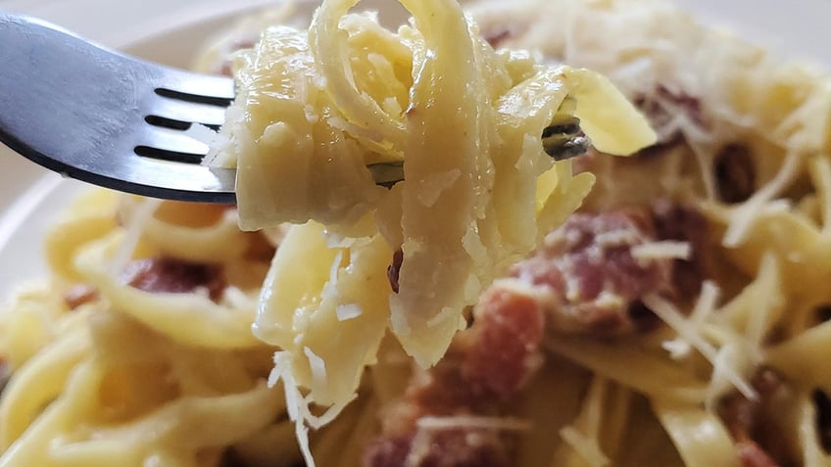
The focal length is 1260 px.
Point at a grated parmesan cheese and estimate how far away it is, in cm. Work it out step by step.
Pixel: (697, 342)
Edge pixels: (648, 295), (757, 397)
Size in the image = √((757 - 648)² + (397 - 295)²) = 149 px
Real size ≈ 2.0 cm
Distance = focal length · real size / size in the image = 1260 · 2.0 / 149 = 16.9 cm
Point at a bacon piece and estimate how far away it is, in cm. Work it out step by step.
Pixel: (596, 272)
Edge pixels: (545, 292), (670, 258)
Size in the image = √((670 - 545)² + (292 - 258)²) = 130 px
Real size ≈ 1.8 cm
Distance = focal length · real size / size in the image = 1260 · 1.8 / 130 = 17.4 cm
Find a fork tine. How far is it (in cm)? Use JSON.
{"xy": [186, 111], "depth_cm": 14.5}
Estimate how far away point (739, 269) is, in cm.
18.5
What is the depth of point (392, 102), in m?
0.125
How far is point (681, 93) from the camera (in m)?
0.187
